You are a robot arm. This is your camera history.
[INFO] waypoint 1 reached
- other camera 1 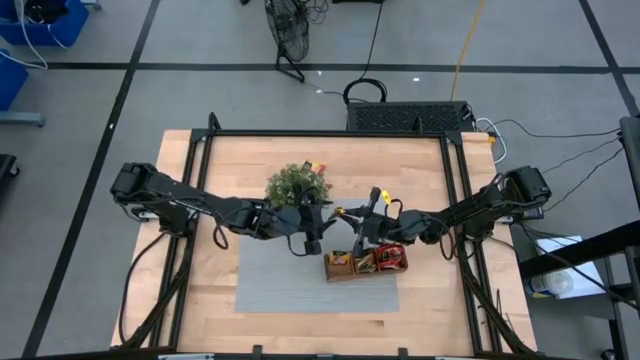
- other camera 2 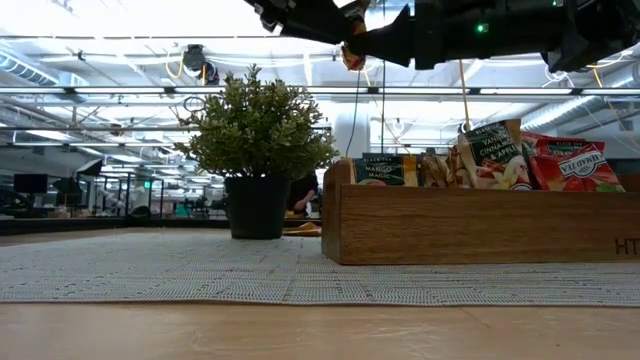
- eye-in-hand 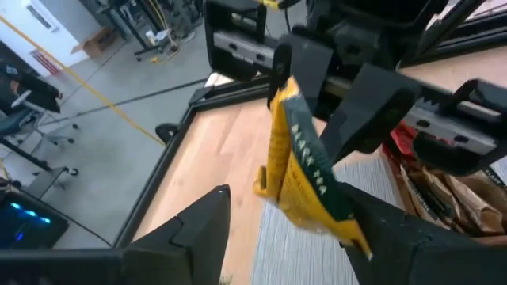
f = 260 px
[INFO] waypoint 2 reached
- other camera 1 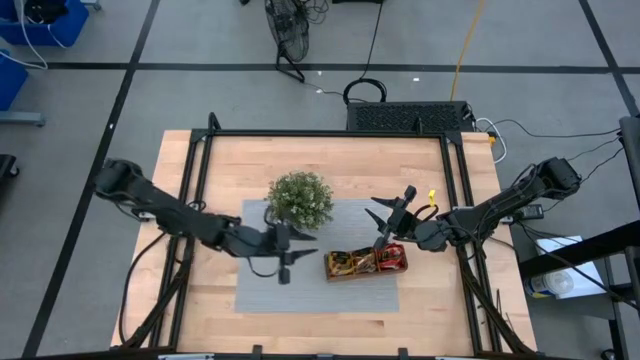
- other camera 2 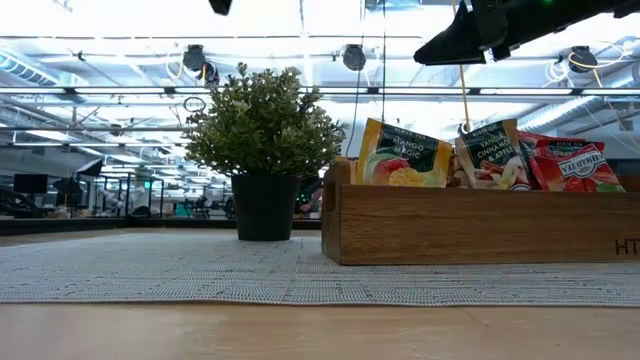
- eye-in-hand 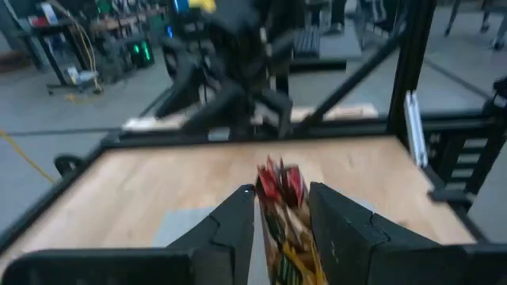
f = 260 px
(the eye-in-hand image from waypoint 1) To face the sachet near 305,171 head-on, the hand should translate 6 mm to the right and 19 mm up.
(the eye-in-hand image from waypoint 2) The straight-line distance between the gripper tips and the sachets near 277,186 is 258 mm.
